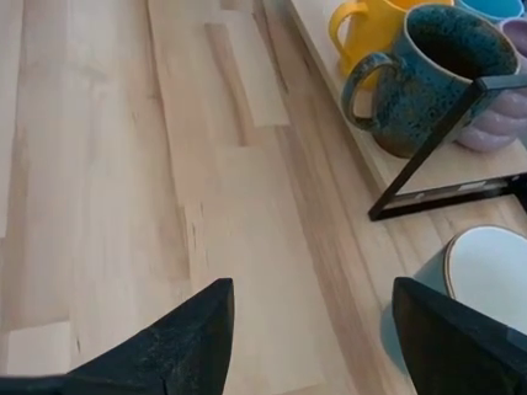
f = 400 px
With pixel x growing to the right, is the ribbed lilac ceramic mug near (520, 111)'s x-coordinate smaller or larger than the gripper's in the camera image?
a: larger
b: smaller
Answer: a
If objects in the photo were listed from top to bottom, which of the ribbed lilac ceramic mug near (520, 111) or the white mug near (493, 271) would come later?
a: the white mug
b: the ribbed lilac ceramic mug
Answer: a
